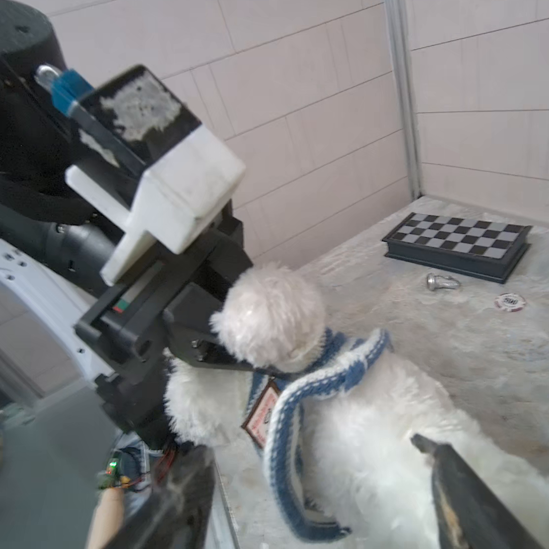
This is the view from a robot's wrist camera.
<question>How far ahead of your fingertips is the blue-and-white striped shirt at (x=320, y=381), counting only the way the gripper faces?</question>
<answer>46mm from the fingertips.</answer>
